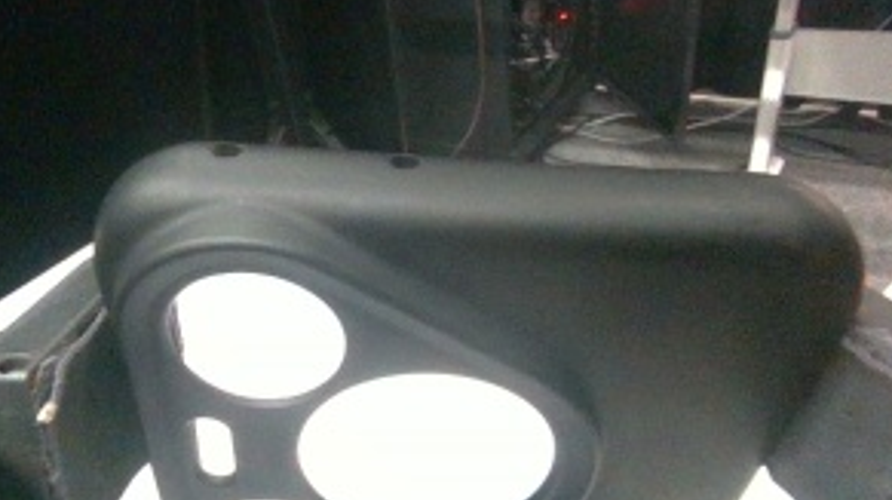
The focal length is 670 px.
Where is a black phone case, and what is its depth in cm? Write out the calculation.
Position in the image: (461, 394)
Edge pixels: (133, 375), (819, 375)
Size in pixels = 819 - 133 = 686 px
Actual size ≈ 7.7 cm
Depth = focal length × actual size / size in pixels = 670 × 7.7 / 686 = 7.5 cm
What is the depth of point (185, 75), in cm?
142.9
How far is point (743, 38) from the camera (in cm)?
175.3
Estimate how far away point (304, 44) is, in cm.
156.7
